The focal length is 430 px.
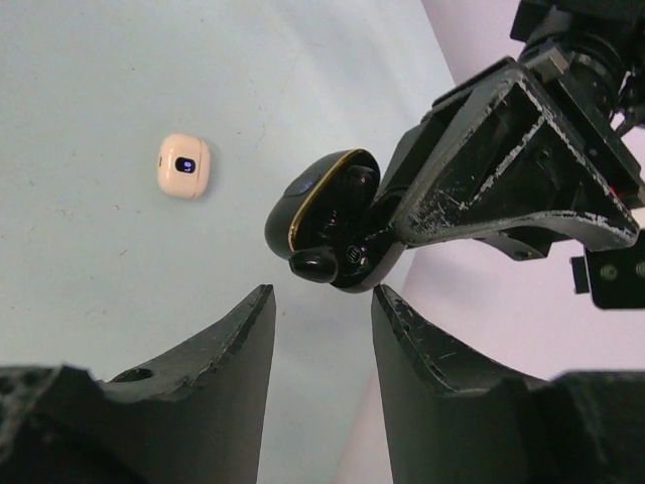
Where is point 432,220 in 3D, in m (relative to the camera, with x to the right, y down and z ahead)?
(0.041, -0.008, 0.163)

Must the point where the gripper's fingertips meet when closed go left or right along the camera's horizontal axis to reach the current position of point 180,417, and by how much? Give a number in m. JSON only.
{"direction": "left", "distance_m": 0.017}

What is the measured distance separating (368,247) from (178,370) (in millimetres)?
94

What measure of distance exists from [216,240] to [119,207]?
10.1 cm

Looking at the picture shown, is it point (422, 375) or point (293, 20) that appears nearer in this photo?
point (422, 375)

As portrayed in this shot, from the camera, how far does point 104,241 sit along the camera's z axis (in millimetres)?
343

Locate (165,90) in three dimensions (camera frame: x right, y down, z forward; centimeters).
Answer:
(-13.3, -12.9, 36.7)

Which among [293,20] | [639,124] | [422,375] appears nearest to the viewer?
[422,375]

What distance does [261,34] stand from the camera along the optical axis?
0.44 metres

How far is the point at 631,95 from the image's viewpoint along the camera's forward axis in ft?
0.74

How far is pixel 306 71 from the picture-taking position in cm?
49.4

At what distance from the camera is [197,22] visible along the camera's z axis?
15.02 inches

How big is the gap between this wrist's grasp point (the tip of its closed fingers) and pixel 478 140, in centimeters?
8.9

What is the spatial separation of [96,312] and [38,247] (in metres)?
0.07

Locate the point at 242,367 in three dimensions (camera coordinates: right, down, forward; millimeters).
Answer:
(-16, 25, 88)

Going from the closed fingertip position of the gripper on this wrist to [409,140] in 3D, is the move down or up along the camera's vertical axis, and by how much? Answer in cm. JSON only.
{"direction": "up", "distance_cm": 6.7}

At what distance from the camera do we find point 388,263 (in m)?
0.16

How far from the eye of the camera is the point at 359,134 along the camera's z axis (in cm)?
58.6

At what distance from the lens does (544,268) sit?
0.64 m

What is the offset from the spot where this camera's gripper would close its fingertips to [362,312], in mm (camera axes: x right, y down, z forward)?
(59, 86, 495)

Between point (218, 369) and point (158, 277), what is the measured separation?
0.33 meters

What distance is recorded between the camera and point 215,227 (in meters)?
0.42

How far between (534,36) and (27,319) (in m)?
0.38

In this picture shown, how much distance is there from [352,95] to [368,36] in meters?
0.09

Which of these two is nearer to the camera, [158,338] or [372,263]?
[372,263]

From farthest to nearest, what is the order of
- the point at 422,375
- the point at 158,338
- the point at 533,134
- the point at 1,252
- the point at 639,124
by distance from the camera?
the point at 158,338, the point at 1,252, the point at 639,124, the point at 533,134, the point at 422,375

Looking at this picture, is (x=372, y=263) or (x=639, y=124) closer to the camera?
(x=372, y=263)
